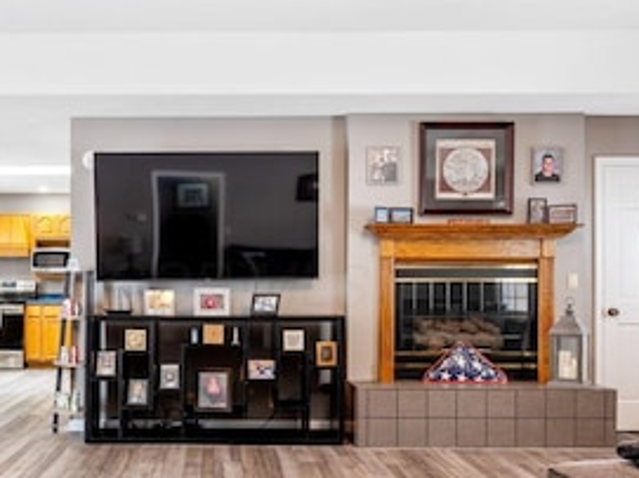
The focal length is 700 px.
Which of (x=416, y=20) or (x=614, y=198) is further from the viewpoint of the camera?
(x=614, y=198)

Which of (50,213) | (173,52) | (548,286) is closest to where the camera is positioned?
(173,52)

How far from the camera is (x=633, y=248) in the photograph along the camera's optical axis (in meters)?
5.51

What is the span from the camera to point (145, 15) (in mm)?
4121

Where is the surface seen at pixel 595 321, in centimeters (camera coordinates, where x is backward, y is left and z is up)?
(-542, -197, -62)

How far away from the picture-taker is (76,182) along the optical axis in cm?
498

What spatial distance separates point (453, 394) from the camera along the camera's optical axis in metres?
4.79

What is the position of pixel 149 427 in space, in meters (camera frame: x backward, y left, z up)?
(-4.88, 1.24, -1.37)

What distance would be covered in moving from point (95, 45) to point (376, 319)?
8.77 ft

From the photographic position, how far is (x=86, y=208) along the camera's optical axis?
16.3 ft

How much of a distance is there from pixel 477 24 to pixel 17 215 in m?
6.75

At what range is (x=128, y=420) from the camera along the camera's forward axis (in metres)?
4.81

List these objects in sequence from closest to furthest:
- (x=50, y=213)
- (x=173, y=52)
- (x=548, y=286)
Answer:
(x=173, y=52) → (x=548, y=286) → (x=50, y=213)

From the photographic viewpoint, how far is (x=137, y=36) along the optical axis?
14.5 ft

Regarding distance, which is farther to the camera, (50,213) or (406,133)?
(50,213)

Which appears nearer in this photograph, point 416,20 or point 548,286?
point 416,20

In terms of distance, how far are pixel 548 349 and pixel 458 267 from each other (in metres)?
0.86

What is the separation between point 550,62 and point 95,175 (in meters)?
3.13

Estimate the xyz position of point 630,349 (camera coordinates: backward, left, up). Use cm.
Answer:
(-547, -223, -83)

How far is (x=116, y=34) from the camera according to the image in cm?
439

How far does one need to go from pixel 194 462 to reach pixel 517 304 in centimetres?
261

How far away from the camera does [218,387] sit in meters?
4.76

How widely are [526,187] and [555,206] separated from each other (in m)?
0.23
